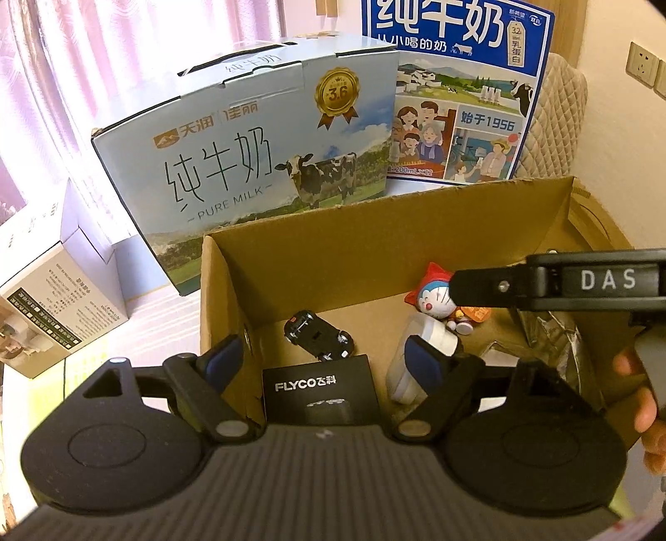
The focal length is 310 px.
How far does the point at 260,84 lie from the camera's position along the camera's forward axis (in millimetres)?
203

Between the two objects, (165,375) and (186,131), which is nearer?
(165,375)

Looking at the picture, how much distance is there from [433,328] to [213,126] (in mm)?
218

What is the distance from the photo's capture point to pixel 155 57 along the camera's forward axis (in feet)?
2.616

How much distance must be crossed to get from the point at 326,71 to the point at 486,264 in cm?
24.8

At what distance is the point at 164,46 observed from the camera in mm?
782

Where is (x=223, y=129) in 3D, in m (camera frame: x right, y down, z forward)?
(-0.078, -0.104, 0.214)

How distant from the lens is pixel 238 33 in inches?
33.12

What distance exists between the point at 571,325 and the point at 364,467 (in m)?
0.258

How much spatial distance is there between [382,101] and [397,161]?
0.435 ft

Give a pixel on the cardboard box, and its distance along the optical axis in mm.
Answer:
(300,266), 232 mm

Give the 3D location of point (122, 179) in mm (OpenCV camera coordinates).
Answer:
(-153, -64, 192)

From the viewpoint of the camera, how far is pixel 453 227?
0.239 meters

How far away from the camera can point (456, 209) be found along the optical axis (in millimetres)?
222

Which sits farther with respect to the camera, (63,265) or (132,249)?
(132,249)

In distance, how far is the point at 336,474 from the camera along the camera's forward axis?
0.047m

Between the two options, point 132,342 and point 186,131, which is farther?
point 132,342

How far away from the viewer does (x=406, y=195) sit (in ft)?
0.663
